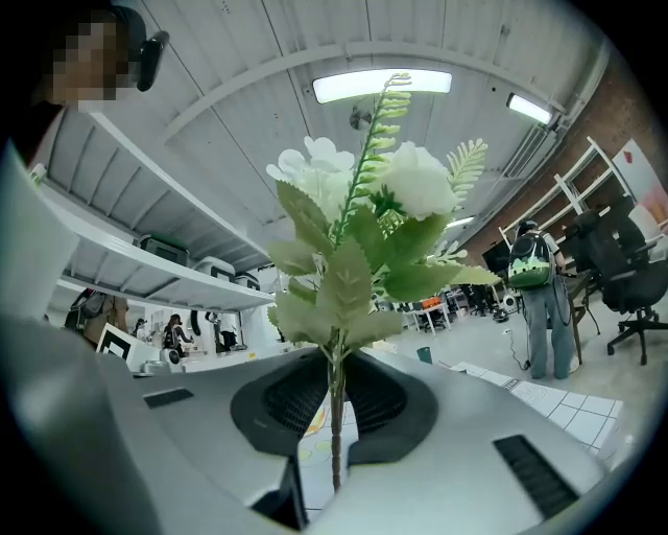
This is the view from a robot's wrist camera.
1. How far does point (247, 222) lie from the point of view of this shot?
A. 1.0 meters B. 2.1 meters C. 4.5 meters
B.
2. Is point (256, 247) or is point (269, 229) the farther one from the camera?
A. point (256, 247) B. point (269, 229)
B.
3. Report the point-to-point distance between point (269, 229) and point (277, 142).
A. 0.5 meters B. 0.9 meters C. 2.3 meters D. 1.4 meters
D.
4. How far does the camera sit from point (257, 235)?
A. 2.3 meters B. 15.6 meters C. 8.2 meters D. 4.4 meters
A.
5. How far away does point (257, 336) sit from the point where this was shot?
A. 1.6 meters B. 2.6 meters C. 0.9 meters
A.
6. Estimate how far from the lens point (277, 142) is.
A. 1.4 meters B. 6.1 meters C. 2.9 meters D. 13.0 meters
A.
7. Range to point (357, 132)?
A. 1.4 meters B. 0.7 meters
A.
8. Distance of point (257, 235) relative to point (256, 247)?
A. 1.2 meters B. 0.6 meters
A.
